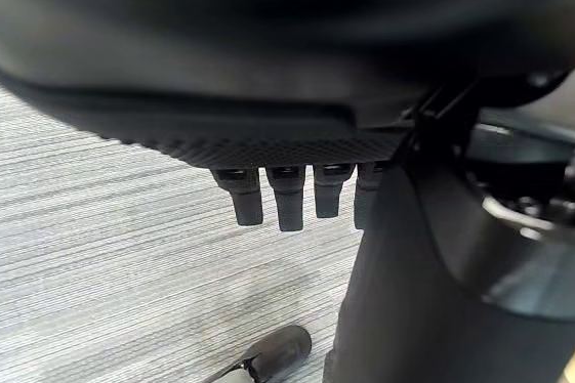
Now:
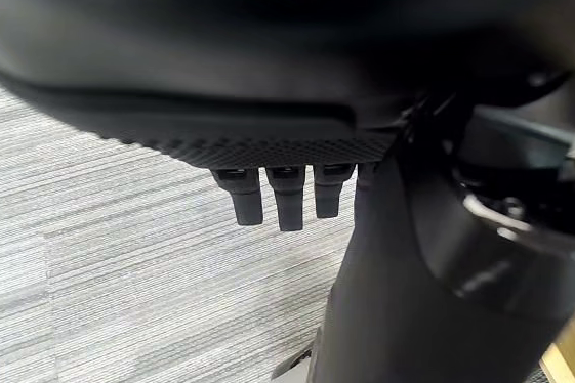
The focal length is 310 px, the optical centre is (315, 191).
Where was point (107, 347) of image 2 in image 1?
[10, 360]
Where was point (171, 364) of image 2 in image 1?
[83, 379]
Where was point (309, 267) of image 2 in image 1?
[247, 276]
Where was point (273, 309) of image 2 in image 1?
[203, 320]
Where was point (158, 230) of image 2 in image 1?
[78, 232]
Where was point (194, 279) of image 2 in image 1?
[116, 287]
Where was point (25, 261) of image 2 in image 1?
out of view
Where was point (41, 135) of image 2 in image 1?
out of view
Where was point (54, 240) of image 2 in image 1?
out of view
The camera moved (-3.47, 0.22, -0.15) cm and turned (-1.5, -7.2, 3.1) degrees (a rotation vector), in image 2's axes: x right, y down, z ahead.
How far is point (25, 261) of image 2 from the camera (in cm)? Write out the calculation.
In image 1: out of view, so can't triangulate
Depth ≈ 54.2 cm
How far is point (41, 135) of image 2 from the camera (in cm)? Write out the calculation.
In image 1: out of view, so can't triangulate
Depth ≈ 59.4 cm
